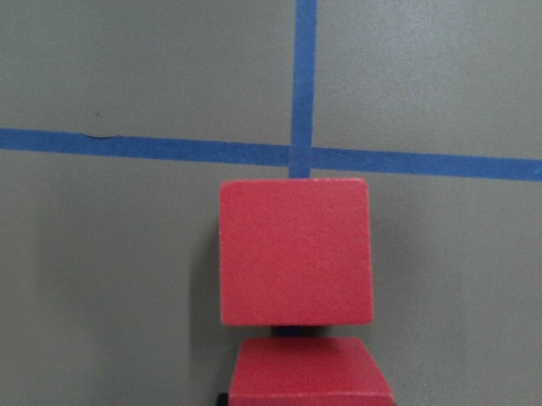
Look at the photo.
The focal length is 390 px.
Input: From the camera, how far is the spot at pixel (490,167), in centimetres?
Output: 18.0
Input: distance camera the spot at pixel (253,85)
I need it in centimetres.
Output: 18.5
Input: If you stretched a string from the spot at pixel (223,79) straight to the spot at pixel (126,131), how long would it be, in centimetres?
Output: 5.2
Input: What's the length of the vector from the spot at pixel (206,93) to the spot at pixel (540,244), in centimetres?
Output: 17.0
Input: Does the spot at pixel (223,79) fall at a range of less than 30 cm from the camera? Reply YES or NO.
Output: YES
Input: How long would a straight line from the spot at pixel (439,158) to the spot at pixel (490,167) be, in centimetres?
Output: 2.4
Input: Tell me the distance between the camera and the spot at pixel (540,244). I need it in centimetres.
Output: 17.8
